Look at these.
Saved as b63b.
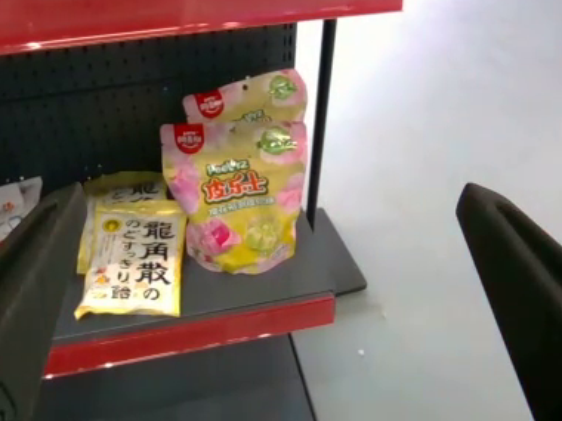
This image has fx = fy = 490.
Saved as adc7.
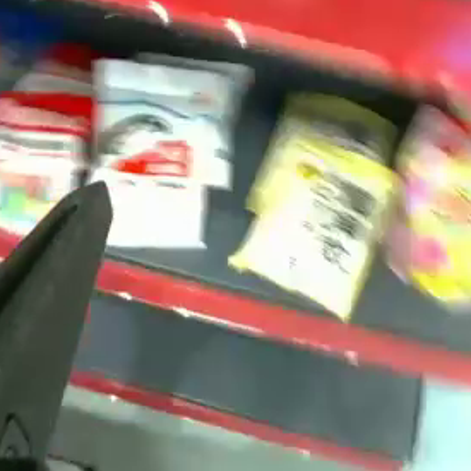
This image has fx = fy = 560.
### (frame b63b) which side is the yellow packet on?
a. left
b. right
a

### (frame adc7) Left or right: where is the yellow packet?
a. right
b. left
a

